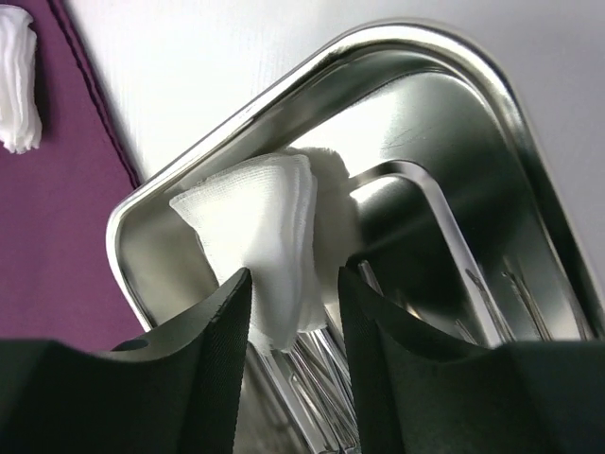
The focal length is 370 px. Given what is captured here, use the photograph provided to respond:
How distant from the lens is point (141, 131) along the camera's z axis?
0.604 ft

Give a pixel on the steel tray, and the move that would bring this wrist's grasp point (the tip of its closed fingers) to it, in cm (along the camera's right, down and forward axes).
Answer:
(274, 112), offset (-0.6, -5.2, -4.6)

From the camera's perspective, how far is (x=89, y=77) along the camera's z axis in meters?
0.184

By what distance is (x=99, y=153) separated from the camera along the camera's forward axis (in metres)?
0.197

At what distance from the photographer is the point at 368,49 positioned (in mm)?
84

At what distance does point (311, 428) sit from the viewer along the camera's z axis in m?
0.192

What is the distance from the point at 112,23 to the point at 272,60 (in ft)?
0.295

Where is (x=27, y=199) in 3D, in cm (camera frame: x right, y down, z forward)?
(-19.2, -1.9, 25.7)

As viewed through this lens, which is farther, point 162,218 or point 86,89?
point 86,89

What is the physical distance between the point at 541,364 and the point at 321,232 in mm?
120

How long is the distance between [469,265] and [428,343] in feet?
0.205

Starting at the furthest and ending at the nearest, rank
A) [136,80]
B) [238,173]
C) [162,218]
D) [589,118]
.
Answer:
[136,80] → [162,218] → [238,173] → [589,118]

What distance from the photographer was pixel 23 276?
0.305 metres

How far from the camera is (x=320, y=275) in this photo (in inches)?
6.28

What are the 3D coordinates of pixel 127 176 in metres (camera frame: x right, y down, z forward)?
(-0.091, -0.026, 0.194)

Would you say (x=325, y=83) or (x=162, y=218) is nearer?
(x=325, y=83)

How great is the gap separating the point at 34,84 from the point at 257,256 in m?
0.173

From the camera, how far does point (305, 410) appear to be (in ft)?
0.624
